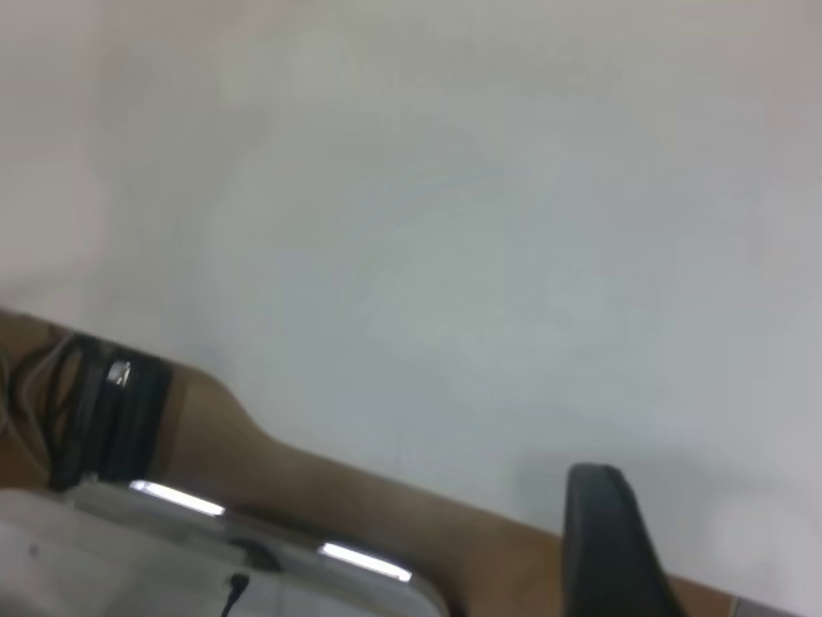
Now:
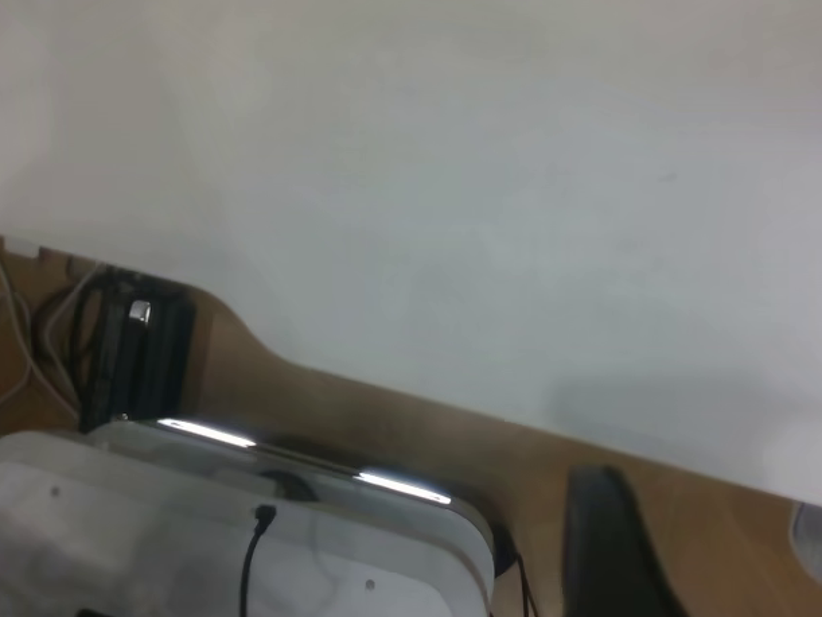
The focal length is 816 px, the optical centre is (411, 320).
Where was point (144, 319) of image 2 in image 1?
[122, 381]
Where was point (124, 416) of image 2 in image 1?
[95, 475]
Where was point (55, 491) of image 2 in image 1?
[34, 549]
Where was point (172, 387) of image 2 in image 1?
[144, 449]
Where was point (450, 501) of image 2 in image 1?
[409, 579]
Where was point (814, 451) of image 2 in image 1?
[740, 550]
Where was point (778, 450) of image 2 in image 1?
[709, 547]
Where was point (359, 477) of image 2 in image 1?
[324, 551]
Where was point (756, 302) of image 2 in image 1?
[694, 414]
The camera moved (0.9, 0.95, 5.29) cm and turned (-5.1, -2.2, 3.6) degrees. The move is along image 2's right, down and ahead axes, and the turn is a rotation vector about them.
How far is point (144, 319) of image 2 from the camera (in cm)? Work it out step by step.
Same point in image 1: (122, 381)
Lens distortion: small
With the camera's turn undone = (122, 381) rotated by (5.1, 2.2, -3.6) degrees = (160, 325)
Parallax in x = 160 − 144 = 16 px
Pixels from centre = 160 − 411 = -251 px
Depth = (focal length × move right − pixels from centre × move ahead) / parallax = (816 × 0.9 − (-251) × 5.29) / 16 = (734.4 − (-1327.79)) / 16 = 2062.19 / 16 = 128.9 cm
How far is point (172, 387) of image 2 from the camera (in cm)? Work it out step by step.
Same point in image 1: (144, 449)
Lens distortion: small
With the camera's turn undone = (144, 449) rotated by (5.1, 2.2, -3.6) degrees = (187, 389)
Parallax in x = 187 − 172 = 15 px
Pixels from centre = 187 − 411 = -224 px
Depth = (focal length × move right − pixels from centre × move ahead) / parallax = (816 × 0.9 − (-224) × 5.29) / 15 = (734.4 − (-1184.96)) / 15 = 1919.36 / 15 = 128.0 cm
